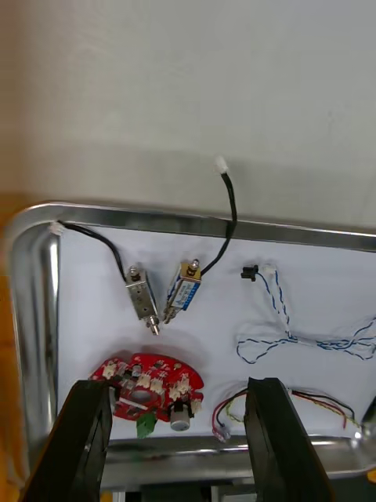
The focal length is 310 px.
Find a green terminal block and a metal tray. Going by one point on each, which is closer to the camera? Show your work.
Green terminal block: at (146, 424), depth ~ 25.3 cm
Metal tray: at (33, 259), depth ~ 18.2 cm
Comparison: 18.2 < 25.3
Closer to the camera: metal tray
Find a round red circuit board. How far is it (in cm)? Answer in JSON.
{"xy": [156, 384], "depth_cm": 23.5}
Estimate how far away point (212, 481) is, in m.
0.278
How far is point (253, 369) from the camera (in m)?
0.261
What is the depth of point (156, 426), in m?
0.277
